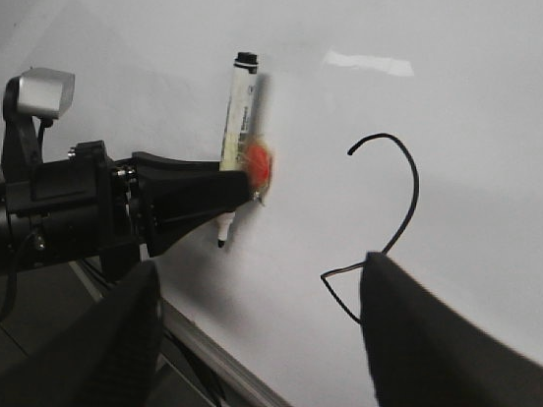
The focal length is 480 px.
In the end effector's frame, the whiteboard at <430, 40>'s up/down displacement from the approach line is 1.7 inches up.
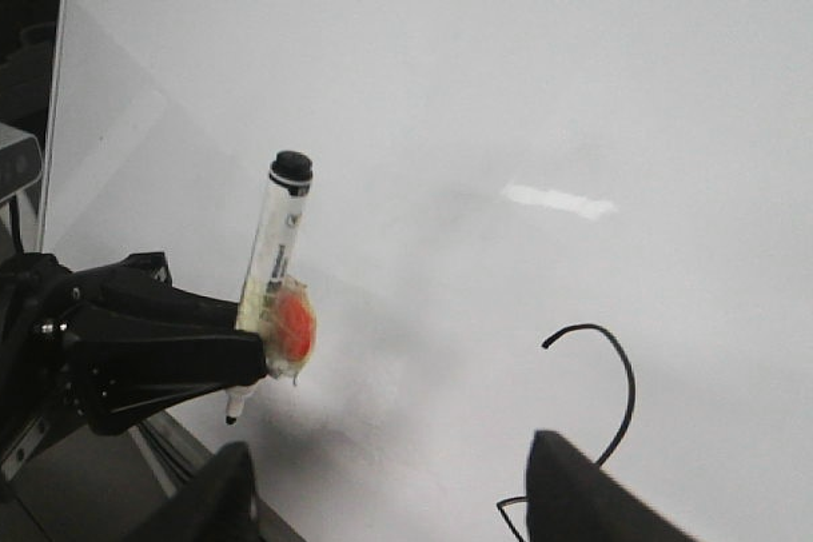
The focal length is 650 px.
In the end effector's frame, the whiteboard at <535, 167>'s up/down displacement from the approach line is 1.1 inches up.
